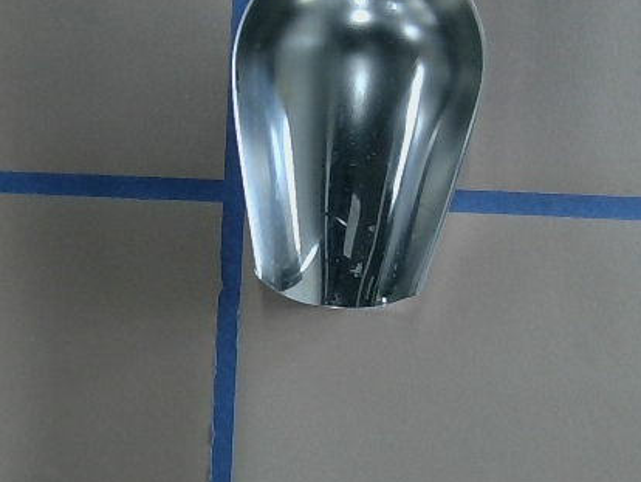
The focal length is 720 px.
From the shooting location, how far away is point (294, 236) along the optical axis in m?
0.297

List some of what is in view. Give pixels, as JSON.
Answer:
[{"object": "metal scoop", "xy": [358, 127]}]

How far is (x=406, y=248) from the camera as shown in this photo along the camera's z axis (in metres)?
0.294

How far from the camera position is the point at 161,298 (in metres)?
0.323

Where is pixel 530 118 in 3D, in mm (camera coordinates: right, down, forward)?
(92, -54, 319)

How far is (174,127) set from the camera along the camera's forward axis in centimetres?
32.3

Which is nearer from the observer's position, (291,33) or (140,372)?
(291,33)

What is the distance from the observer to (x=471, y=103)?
0.282 meters

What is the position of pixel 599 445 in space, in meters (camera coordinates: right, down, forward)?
(0.124, 0.091, 0.319)

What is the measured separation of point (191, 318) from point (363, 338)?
7.8 cm

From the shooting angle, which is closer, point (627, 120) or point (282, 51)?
point (282, 51)

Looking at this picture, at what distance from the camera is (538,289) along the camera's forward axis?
0.319m

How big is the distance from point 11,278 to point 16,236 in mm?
19

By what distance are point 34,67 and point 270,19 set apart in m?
0.119

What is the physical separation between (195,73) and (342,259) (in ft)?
0.355

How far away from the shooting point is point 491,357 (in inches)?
12.59

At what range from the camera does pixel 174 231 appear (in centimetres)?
32.3

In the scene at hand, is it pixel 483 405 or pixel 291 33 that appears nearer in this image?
pixel 291 33
